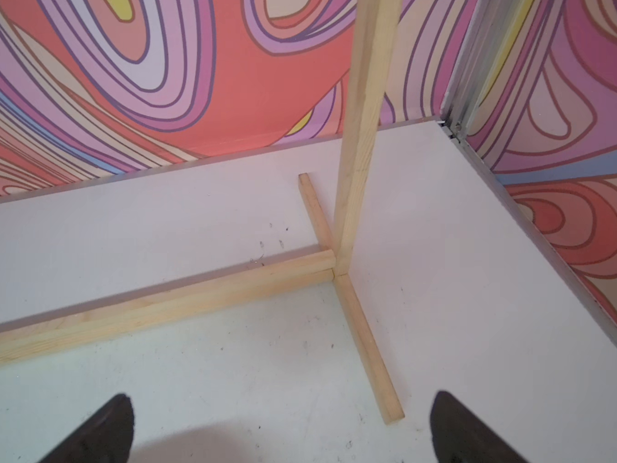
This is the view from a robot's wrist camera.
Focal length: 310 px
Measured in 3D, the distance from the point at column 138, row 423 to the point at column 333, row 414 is 21.8 cm.
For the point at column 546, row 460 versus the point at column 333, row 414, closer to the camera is the point at column 546, row 460.
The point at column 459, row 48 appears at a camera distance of 46.7 cm.
